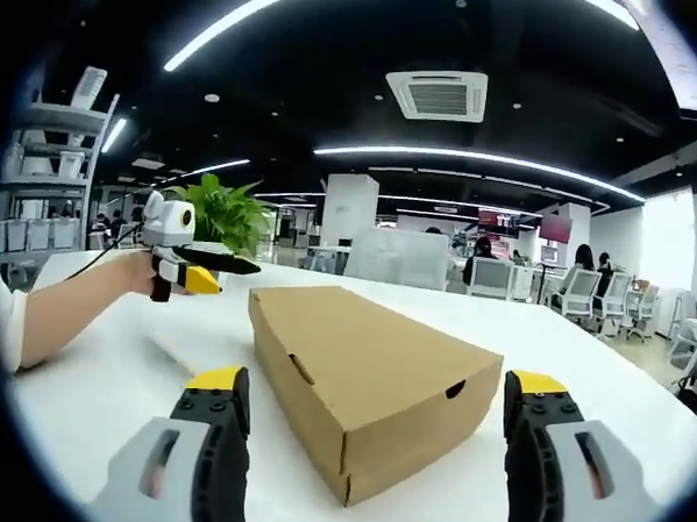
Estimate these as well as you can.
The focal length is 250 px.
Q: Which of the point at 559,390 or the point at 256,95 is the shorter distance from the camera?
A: That would be the point at 559,390.
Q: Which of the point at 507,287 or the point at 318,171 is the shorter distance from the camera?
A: That would be the point at 507,287.
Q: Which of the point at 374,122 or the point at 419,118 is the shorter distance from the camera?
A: That would be the point at 419,118.
